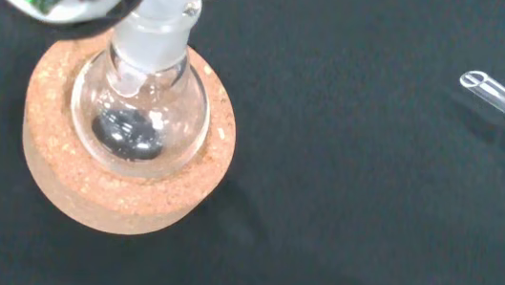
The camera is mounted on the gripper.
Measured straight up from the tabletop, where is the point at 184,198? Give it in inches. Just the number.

1.2

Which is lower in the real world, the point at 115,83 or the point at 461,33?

point at 461,33

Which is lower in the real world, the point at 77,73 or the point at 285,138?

point at 285,138

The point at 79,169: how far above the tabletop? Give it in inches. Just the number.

1.2

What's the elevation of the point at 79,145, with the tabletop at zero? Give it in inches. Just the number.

1.2

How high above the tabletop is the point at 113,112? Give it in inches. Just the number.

1.5

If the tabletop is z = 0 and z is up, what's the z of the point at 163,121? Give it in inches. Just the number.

1.7

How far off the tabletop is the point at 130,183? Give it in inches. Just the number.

1.2

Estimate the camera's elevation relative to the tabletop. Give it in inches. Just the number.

8.9

